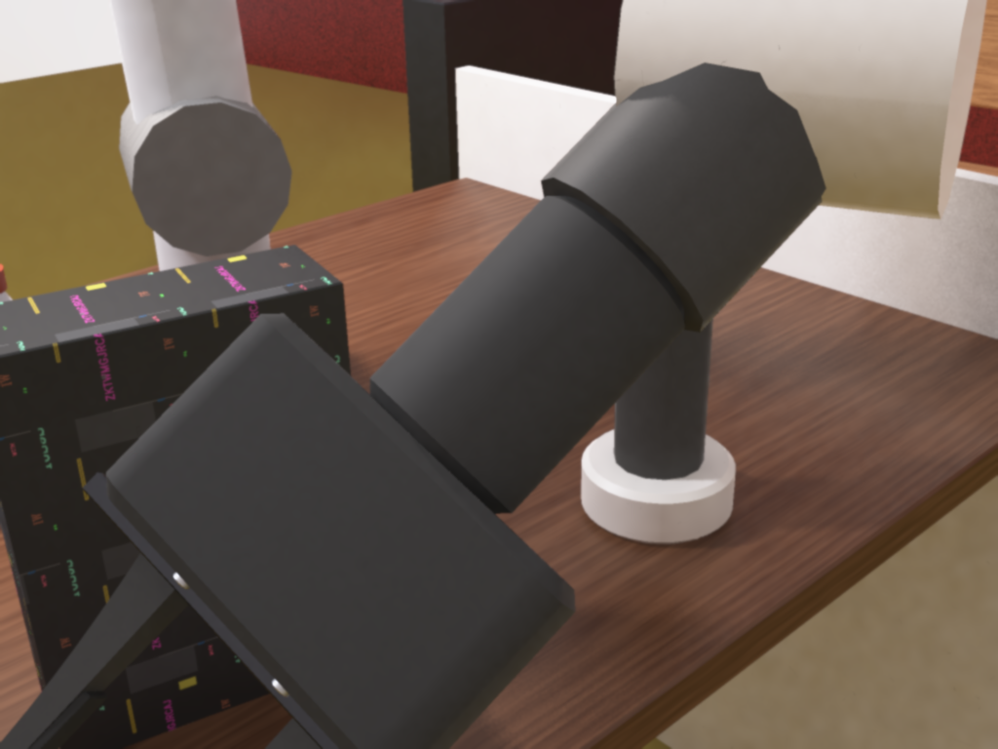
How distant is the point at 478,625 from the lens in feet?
0.82

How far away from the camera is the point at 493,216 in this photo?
1.25 meters

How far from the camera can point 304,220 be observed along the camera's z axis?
10.668ft

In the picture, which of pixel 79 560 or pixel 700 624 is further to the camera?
pixel 700 624

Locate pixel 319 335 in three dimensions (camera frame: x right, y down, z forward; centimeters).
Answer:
(-8.0, -1.7, 52.6)

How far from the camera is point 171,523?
266 mm

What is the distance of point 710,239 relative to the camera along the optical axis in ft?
0.89

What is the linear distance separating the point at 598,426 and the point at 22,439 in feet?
1.45

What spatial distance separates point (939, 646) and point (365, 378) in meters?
0.60

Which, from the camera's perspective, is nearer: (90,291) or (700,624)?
(90,291)

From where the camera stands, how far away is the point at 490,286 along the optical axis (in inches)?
10.86

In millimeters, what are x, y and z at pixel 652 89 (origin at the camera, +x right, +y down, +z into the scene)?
(37, -68, 282)

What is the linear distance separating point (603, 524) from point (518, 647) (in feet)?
1.51

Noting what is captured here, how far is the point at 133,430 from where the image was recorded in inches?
19.63

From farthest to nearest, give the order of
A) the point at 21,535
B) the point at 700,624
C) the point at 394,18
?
1. the point at 394,18
2. the point at 700,624
3. the point at 21,535

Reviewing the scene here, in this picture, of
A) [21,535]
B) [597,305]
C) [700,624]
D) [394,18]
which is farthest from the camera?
[394,18]

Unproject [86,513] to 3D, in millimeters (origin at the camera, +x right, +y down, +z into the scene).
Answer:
(-176, 59, 502)

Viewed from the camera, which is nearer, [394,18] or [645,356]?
[645,356]

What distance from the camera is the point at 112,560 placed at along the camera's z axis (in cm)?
51.7

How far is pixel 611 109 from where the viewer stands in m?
0.29

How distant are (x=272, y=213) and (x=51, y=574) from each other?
338 mm

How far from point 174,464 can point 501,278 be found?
87 millimetres

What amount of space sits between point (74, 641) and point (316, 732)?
298 millimetres
